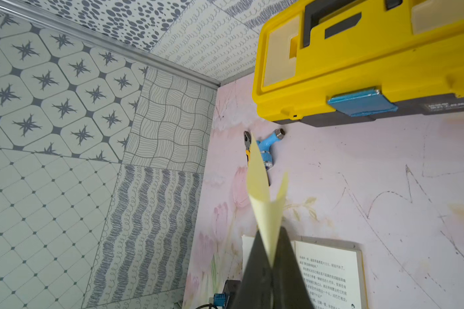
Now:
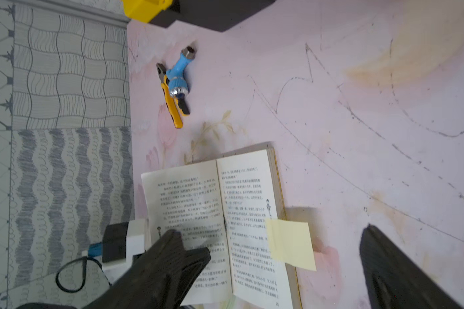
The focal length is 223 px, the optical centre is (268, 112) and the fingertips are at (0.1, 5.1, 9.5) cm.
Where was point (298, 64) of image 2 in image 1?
[396, 181]
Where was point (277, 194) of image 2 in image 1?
[363, 302]
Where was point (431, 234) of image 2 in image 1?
out of view
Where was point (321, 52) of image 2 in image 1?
[422, 178]
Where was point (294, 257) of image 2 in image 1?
out of view
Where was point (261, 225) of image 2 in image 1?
out of view
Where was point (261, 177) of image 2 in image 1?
[347, 278]
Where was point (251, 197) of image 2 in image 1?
[333, 294]
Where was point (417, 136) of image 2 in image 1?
out of view
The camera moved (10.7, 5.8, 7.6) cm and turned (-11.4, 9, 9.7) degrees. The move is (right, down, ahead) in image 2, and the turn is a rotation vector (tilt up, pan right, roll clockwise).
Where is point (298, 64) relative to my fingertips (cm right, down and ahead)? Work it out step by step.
Same point in image 1: (396, 181)
Lens distortion: small
Without the rotation = (396, 181) rotated by (11.4, -9, -9.7) degrees = (355, 114)
Parallax in x = 355 - 298 = 57 px
Pixels from centre = 355 - 268 = 87 px
Depth = (focal length × move right - pixels from centre × move ahead) / parallax = (223 × 10.7 - 87 × 7.6) / 57 = (2386.1 - 661.2) / 57 = 1724.9 / 57 = 30.3 cm
Right of the camera ≈ 4.1 cm
Down from the camera ≈ -6.1 cm
Offset = (right, down, depth) - fingertips = (4.1, -6.1, 30.3) - (0.1, 5.1, 9.5) = (4.0, -11.2, 20.8) cm
Between the fingers? no
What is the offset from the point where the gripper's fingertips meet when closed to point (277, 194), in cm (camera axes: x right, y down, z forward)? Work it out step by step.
Same point in image 1: (363, 302)
Lens distortion: small
Without the rotation = (363, 302) rotated by (11.4, -9, -9.7) degrees = (337, 216)
Parallax in x = 337 - 277 = 60 px
Pixels from centre = 337 - 268 = 69 px
Depth = (focal length × move right - pixels from centre × move ahead) / parallax = (223 × 10.7 - 69 × 7.6) / 60 = (2386.1 - 524.4) / 60 = 1861.7 / 60 = 31.0 cm
Right of the camera ≈ 1.2 cm
Down from the camera ≈ 10.6 cm
Offset = (right, down, depth) - fingertips = (1.2, 10.6, 31.0) - (0.1, 5.1, 9.5) = (1.1, 5.5, 21.5) cm
Between the fingers? no
